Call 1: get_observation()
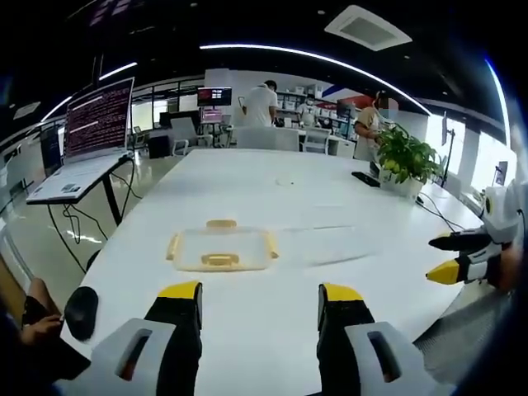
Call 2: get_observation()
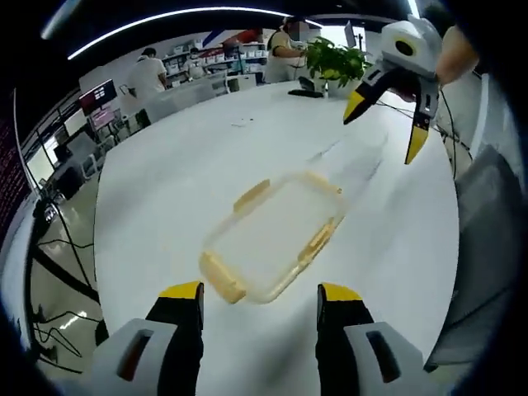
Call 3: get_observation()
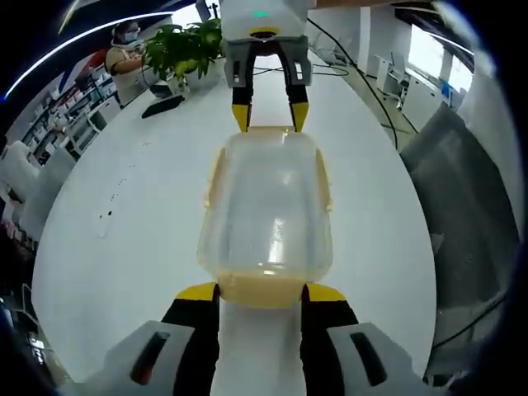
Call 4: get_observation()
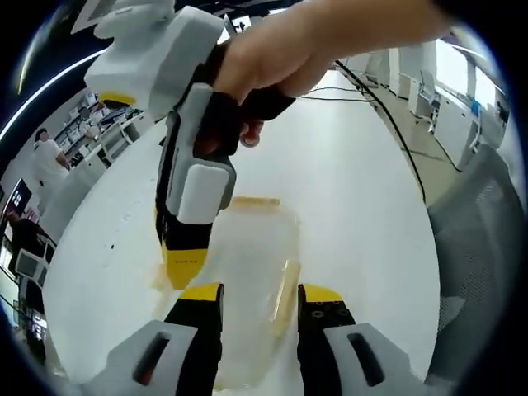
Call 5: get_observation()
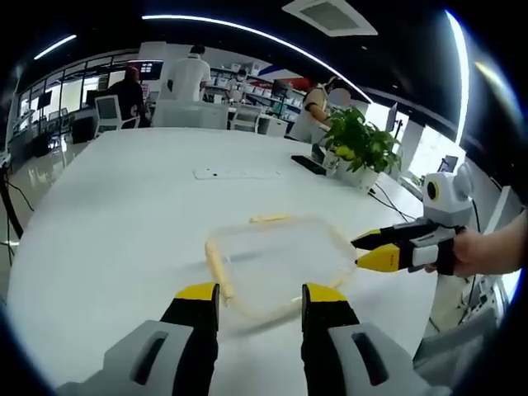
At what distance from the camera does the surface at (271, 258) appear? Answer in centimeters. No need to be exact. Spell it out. Twenty-six centimetres
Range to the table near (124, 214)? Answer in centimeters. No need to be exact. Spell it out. Twenty-four centimetres
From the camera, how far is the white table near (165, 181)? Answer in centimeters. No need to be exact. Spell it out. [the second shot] Thirty-one centimetres
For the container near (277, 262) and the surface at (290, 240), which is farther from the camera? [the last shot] The surface at (290, 240)
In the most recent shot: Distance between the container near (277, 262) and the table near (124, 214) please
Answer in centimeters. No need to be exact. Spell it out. Twenty-seven centimetres
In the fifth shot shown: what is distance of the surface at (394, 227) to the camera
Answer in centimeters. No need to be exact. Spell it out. Nineteen centimetres
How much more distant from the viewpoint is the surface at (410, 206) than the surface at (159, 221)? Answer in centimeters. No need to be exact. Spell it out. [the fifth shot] Fifty-five centimetres
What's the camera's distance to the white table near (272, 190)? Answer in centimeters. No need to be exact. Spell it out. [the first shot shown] Fifty-five centimetres
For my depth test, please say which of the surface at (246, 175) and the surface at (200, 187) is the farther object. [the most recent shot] The surface at (246, 175)
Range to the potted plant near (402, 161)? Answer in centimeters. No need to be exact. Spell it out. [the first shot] Fifty-eight centimetres
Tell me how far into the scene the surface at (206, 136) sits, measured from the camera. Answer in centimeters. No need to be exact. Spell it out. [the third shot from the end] Thirty-four centimetres
